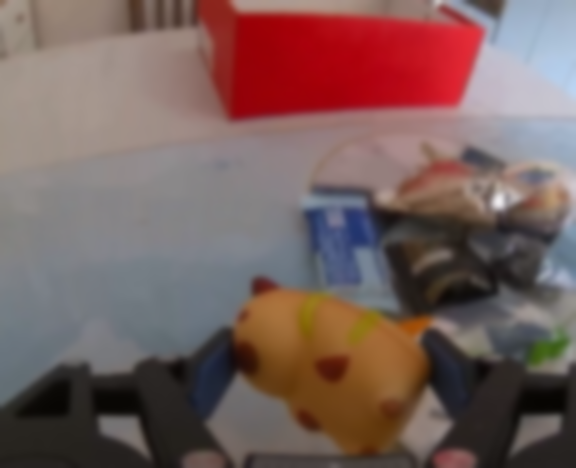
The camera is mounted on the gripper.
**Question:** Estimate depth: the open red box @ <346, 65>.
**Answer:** 392 millimetres

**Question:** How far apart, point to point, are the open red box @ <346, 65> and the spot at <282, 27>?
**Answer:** 81 millimetres

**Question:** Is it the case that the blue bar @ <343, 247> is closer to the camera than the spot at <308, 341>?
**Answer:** no

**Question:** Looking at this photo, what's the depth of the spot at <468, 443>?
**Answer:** 61 millimetres

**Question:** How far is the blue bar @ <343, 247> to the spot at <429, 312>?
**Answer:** 70 millimetres

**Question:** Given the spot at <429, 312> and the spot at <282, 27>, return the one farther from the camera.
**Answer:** the spot at <282, 27>

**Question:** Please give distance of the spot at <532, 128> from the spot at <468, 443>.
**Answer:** 537 millimetres

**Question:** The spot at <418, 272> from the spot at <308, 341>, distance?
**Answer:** 150 millimetres

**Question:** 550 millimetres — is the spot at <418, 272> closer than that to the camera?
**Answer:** yes

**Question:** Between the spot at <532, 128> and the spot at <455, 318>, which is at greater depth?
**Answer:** the spot at <532, 128>

